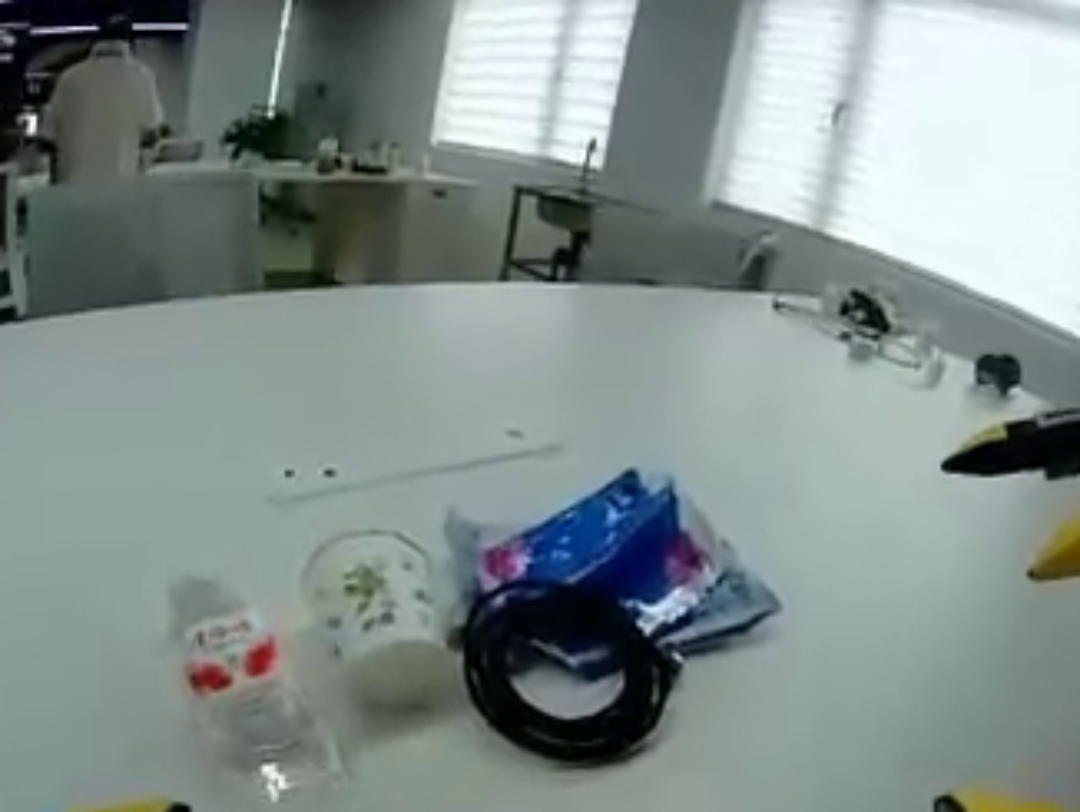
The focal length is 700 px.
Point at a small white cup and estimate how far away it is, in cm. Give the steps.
Pixel: (369, 578)
Endpoints: (323, 629), (438, 609)
Size in pixels = sqrt((438 - 323)**2 + (629 - 609)**2) = 117 px
True size ~ 6.0 cm
Distance = focal length * true size / size in pixels = 700 * 6.0 / 117 = 35.9 cm
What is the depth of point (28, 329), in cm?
72.4
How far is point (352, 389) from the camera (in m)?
0.706
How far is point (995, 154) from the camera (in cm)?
189.4
